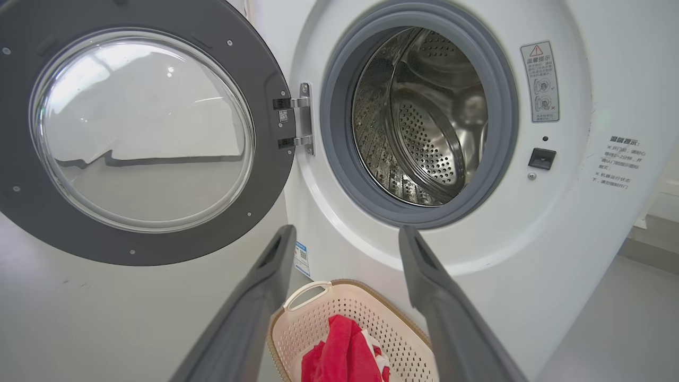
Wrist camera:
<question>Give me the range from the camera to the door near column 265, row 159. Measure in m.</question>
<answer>0.496 m</answer>
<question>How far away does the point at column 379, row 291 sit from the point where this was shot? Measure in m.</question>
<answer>0.519 m</answer>
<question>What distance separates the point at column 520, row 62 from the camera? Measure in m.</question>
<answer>0.269 m</answer>
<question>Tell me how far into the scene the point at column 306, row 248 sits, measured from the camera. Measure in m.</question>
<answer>0.670 m</answer>
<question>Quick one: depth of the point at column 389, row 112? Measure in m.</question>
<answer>0.740 m</answer>
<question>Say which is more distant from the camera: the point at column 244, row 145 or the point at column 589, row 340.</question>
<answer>the point at column 589, row 340</answer>
